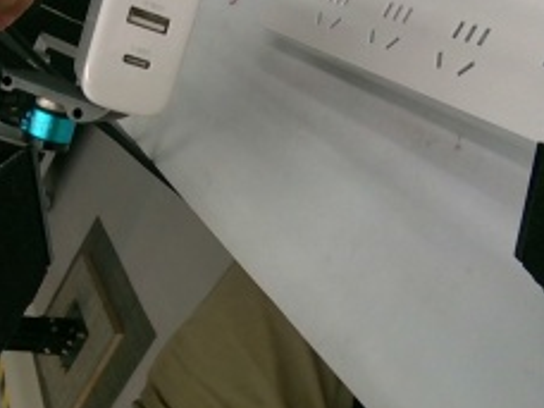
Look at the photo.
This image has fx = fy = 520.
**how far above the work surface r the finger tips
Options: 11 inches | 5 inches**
5 inches

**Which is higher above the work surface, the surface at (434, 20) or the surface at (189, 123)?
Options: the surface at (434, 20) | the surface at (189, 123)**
the surface at (434, 20)

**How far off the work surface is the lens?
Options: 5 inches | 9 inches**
9 inches

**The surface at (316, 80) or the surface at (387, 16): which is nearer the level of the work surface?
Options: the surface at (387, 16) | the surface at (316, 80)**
the surface at (316, 80)

